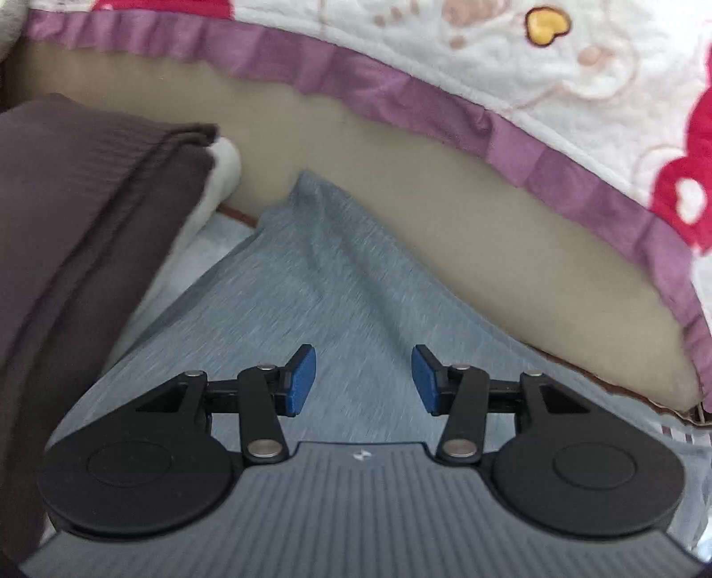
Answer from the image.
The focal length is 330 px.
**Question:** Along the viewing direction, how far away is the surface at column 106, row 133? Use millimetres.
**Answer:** 163

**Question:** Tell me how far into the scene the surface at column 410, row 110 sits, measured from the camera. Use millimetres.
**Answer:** 225

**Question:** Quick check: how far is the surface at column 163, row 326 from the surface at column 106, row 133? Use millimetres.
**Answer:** 170

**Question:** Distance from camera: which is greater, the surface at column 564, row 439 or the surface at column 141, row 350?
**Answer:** surface at column 141, row 350

